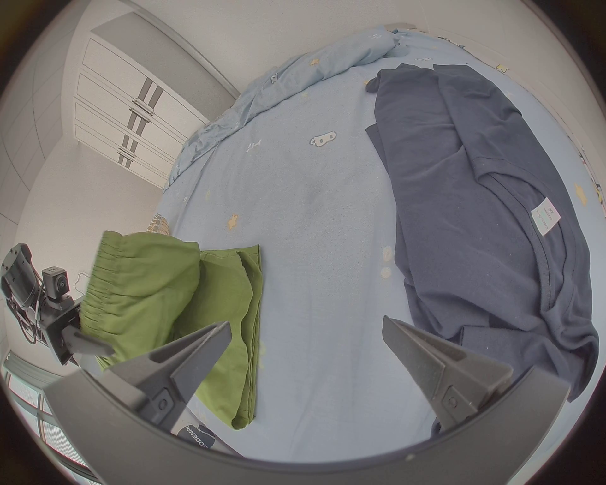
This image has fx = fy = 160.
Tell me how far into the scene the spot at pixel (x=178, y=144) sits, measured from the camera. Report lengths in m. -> 1.197 m
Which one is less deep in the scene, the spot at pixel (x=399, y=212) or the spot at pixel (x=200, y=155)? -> The spot at pixel (x=399, y=212)
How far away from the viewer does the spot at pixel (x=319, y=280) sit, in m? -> 0.183 m
